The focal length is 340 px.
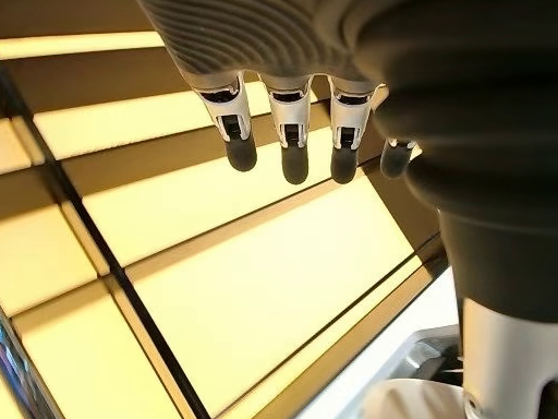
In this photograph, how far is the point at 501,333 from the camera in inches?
2.61

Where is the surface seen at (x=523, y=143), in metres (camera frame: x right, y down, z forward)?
(0.035, -0.010, 0.048)

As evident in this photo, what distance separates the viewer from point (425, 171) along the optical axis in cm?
6.2

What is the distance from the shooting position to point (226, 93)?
0.403 feet

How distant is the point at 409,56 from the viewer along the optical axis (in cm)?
5.4

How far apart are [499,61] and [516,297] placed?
0.138 feet

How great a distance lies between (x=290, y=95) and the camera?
0.440 ft

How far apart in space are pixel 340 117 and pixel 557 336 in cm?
12.2

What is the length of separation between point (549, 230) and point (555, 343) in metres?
0.028

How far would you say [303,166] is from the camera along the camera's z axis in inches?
7.20

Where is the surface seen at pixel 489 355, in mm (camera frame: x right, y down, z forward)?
(47, 33, 71)

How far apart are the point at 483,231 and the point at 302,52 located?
5.4cm

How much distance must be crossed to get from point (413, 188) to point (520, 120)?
0.022m

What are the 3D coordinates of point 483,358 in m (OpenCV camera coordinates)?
(0.047, 0.034, 0.073)

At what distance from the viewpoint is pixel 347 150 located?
0.580 ft

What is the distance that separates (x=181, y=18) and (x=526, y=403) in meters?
0.116

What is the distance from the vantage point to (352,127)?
0.548ft

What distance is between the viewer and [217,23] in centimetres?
7.8

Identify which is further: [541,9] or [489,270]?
[489,270]
